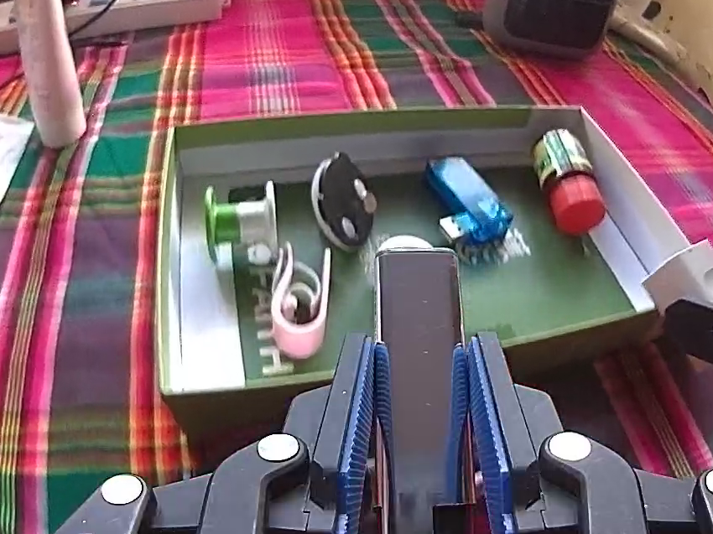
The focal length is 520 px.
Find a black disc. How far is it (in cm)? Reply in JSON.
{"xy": [340, 201], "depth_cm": 23.4}
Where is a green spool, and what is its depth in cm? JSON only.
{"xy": [238, 215], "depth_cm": 21.2}
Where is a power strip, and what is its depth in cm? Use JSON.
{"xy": [99, 13], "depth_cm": 35.1}
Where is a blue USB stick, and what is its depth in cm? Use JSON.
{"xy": [467, 210], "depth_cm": 25.6}
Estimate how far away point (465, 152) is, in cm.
30.1
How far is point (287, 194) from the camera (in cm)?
26.2
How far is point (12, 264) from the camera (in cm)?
19.9
